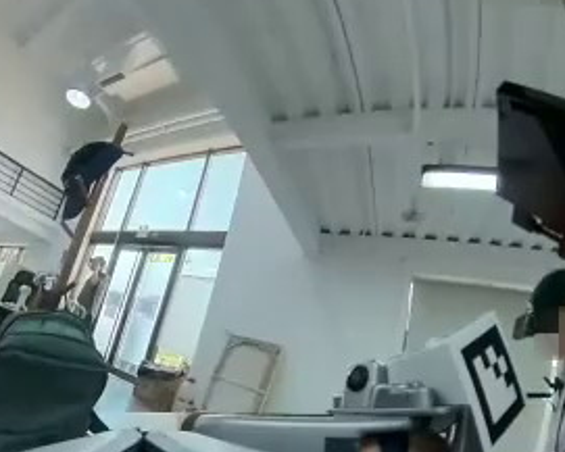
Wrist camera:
> Estimate the true distance between pixel x=272, y=236 and pixel x=115, y=221. (Unit: meters)
approx 3.40 meters
> please estimate depth for pixel x=153, y=15
(Unit: meters)
Roughly 1.45 meters from the viewpoint.
> in the picture how much farther away pixel x=159, y=315 is than pixel x=374, y=94
(Unit: meters)
Close to 2.26 meters.
> Seen from the camera, which is farther off, pixel x=115, y=221 or pixel x=272, y=236?
Probably pixel x=115, y=221.
> Quick one: depth of pixel x=203, y=282? (Unit: meters)
Roughly 4.57 meters.
